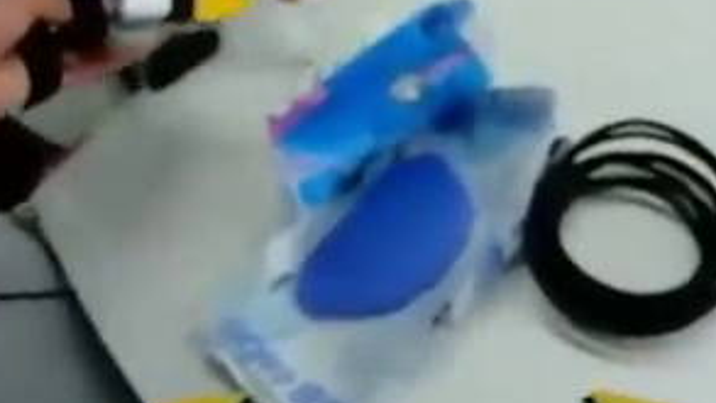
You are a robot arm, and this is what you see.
Input: I'd like to know the width of the blue tissue pack at (411, 159).
Output: Approximately 12.3 centimetres.
Input: From the camera, how far is the blue tissue pack at (411, 159)?
Output: Roughly 29.5 centimetres.
